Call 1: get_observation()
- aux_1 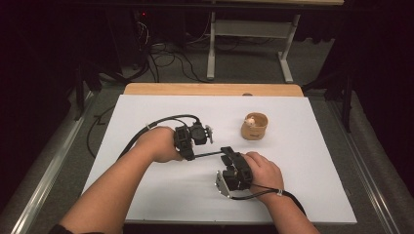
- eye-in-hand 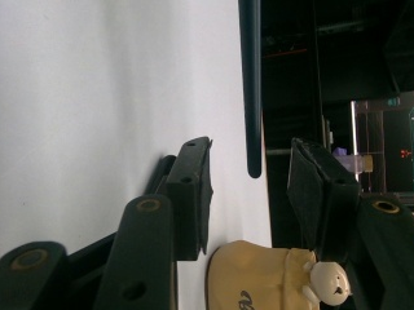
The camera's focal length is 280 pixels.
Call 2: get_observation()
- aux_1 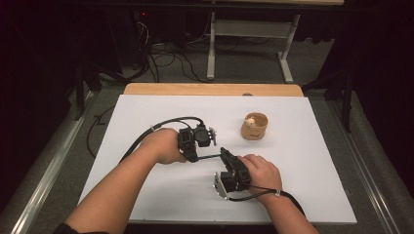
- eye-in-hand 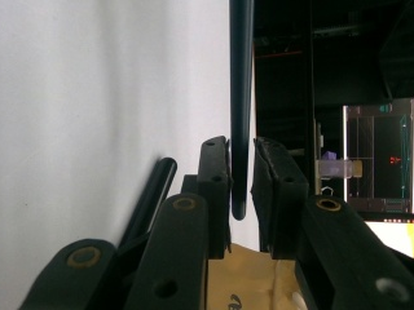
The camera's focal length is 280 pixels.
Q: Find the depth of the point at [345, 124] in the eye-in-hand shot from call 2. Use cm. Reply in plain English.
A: About 146.7 cm.
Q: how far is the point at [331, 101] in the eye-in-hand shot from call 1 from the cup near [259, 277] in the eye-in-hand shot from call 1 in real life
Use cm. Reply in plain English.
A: Estimated: 147.1 cm.
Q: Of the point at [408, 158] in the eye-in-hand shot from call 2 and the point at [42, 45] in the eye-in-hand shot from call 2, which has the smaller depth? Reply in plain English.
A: The point at [42, 45] in the eye-in-hand shot from call 2, it seems.
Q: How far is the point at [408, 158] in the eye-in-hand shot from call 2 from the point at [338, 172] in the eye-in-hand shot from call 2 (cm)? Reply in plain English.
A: ~48.4 cm
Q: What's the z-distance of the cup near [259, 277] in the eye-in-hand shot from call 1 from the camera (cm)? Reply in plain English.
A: Somewhere near 19.8 cm.
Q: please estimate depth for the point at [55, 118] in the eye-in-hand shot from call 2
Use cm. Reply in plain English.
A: Its depth is about 11.0 cm.
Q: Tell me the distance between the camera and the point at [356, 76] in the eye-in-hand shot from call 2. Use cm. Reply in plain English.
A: It's roughly 158.0 cm from the lens.
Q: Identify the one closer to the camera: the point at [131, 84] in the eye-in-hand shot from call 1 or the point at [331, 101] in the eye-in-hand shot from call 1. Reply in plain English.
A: Looks like the point at [131, 84] in the eye-in-hand shot from call 1.
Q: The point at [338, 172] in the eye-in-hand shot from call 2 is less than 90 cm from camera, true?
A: No
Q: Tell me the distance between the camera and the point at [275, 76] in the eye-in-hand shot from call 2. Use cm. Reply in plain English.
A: 173.5 cm from the camera.
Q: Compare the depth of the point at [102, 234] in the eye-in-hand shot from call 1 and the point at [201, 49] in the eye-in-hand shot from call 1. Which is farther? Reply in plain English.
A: The point at [201, 49] in the eye-in-hand shot from call 1, it's more distant.
